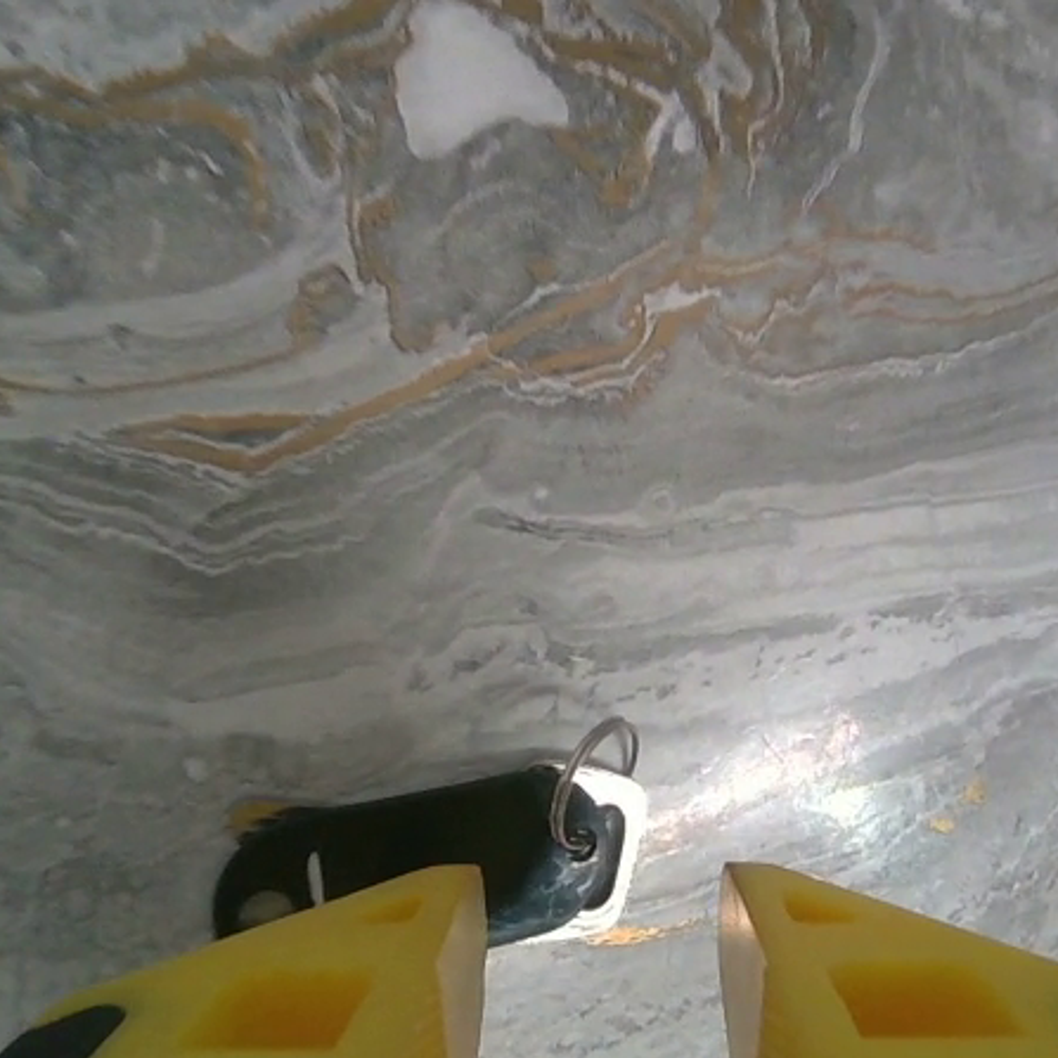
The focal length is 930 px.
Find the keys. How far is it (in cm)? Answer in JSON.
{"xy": [439, 843], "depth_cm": 11.7}
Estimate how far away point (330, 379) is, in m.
0.111
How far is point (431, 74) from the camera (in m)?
0.113
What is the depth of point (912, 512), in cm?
14.1
